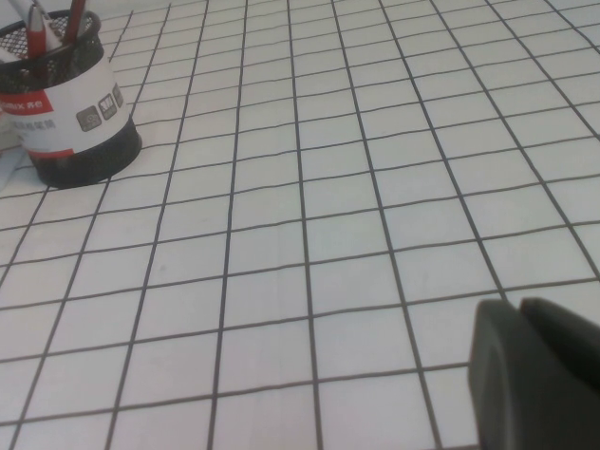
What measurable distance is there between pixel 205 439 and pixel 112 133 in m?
0.256

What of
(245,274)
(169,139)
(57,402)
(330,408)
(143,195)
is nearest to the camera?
(330,408)

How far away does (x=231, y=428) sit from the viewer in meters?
0.258

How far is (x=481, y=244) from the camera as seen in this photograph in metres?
0.316

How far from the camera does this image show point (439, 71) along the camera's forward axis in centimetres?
47.2

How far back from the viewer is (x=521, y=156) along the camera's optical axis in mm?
371

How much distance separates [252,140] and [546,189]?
212mm

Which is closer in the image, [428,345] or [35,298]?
[428,345]

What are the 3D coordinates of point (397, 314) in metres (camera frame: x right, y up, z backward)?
(0.049, -0.045, -0.289)

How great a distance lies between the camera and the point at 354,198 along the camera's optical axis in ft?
1.203

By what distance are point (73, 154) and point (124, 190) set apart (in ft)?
0.145

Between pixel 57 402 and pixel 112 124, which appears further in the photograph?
pixel 112 124

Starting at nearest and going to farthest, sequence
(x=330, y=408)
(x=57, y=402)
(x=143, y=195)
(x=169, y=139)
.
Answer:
(x=330, y=408), (x=57, y=402), (x=143, y=195), (x=169, y=139)

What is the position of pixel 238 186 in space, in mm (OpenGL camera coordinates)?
(-43, 27, -401)

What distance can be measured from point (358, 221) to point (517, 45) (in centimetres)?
24.7

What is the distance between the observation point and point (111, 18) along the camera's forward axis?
28.08 inches

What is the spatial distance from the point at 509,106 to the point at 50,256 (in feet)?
1.091

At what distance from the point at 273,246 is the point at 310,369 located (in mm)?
94

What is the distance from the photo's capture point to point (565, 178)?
0.347 metres

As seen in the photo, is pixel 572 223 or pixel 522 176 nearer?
pixel 572 223

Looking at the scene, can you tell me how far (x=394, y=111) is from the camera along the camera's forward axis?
1.439 feet

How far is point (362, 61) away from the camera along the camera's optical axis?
0.509m

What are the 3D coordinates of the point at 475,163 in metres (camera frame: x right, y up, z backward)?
(0.113, 0.040, -0.373)
